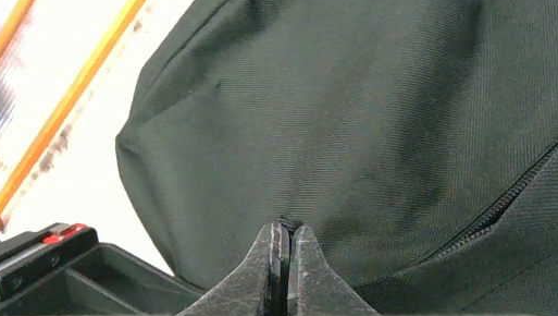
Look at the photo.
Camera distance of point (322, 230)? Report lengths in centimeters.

around 21.4 cm

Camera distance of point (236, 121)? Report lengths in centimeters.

around 25.9 cm

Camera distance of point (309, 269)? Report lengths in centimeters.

around 10.2 cm

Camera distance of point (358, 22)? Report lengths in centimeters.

around 22.4 cm

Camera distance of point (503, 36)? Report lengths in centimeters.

around 19.1 cm

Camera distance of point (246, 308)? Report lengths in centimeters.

around 8.2 cm

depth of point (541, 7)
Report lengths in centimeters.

around 18.5 cm

